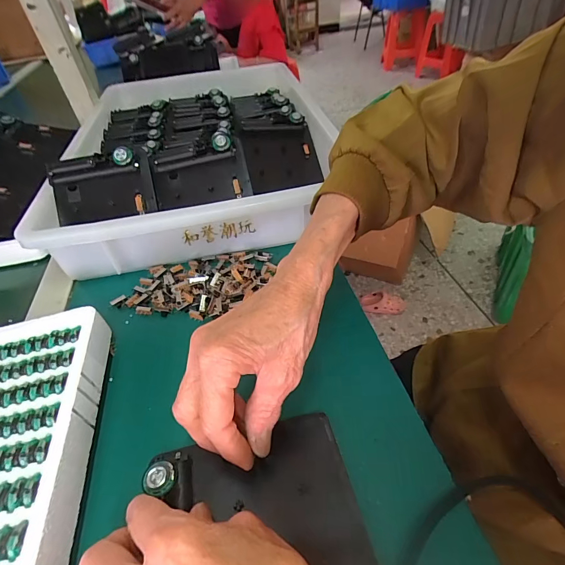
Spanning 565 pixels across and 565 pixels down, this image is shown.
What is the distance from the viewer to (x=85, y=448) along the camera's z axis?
0.24m

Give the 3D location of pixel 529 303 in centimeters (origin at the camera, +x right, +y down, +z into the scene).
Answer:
(17.2, 1.5, 24.2)

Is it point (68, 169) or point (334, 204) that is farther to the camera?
point (68, 169)

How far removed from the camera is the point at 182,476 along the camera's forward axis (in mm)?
231

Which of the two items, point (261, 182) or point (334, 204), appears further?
point (261, 182)

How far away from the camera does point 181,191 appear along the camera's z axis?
0.42 m

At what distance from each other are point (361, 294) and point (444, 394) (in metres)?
1.06

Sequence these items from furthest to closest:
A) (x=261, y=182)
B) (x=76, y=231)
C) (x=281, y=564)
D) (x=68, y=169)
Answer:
(x=261, y=182)
(x=68, y=169)
(x=76, y=231)
(x=281, y=564)

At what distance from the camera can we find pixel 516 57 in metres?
0.22

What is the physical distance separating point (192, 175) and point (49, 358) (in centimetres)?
24.8

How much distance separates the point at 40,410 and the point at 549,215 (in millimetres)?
383

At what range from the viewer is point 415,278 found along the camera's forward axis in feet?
4.72

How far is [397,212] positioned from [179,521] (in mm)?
260

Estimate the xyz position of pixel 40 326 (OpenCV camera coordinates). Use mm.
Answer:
(-220, 40, 316)

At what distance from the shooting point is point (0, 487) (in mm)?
221

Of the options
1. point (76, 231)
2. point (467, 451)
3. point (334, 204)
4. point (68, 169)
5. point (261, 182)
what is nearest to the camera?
point (334, 204)

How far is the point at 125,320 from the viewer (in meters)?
0.36

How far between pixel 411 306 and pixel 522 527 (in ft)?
3.65

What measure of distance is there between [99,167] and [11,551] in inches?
13.87

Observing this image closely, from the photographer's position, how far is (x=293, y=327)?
0.687ft

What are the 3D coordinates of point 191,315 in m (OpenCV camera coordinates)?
(-0.091, 0.033, 0.350)

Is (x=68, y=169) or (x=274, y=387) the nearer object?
(x=274, y=387)

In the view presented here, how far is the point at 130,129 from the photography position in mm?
606
